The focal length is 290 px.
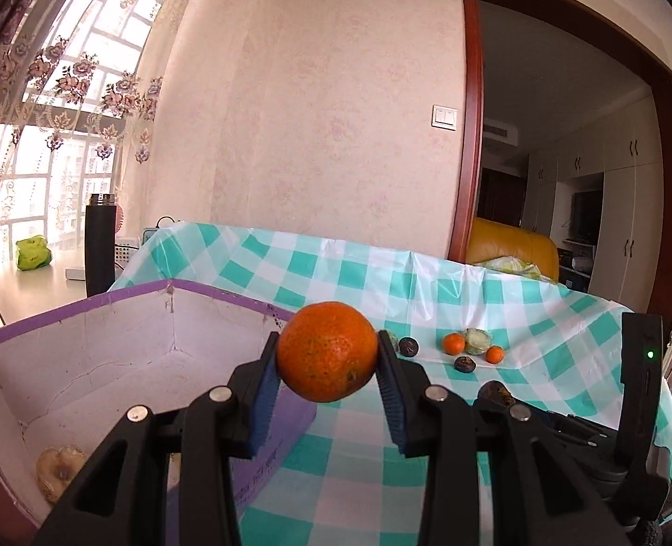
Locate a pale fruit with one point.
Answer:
(59,470)

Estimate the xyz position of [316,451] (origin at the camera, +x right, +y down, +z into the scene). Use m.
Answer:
(-0.020, 0.188, 0.260)

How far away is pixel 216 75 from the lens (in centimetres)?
77.4

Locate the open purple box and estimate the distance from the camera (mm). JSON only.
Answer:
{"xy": [98, 358], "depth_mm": 256}

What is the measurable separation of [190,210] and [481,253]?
1.430 metres

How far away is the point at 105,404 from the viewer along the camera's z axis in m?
0.232

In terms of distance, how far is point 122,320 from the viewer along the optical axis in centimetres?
29.1

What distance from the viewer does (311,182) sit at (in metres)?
1.023

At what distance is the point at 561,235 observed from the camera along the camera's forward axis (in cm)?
263.6

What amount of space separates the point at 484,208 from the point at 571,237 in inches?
77.10

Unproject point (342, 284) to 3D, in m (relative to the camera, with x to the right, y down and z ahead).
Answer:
(0.014, 0.026, 0.623)

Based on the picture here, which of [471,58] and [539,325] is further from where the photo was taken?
[471,58]

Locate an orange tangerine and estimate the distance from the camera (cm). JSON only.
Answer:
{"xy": [327, 351], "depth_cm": 10.1}

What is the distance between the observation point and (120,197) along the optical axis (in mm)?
923

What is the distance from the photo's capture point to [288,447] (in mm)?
240

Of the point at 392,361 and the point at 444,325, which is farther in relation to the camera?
the point at 444,325

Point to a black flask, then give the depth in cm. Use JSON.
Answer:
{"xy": [99, 242], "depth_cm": 38.0}

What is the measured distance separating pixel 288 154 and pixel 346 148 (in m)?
0.225

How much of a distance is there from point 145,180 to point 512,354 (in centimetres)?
130.0

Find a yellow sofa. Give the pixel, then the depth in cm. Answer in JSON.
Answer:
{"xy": [513, 247], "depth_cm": 142.5}

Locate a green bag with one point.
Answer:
[32, 254]

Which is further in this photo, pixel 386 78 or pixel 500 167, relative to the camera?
pixel 500 167

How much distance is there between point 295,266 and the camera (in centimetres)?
63.3
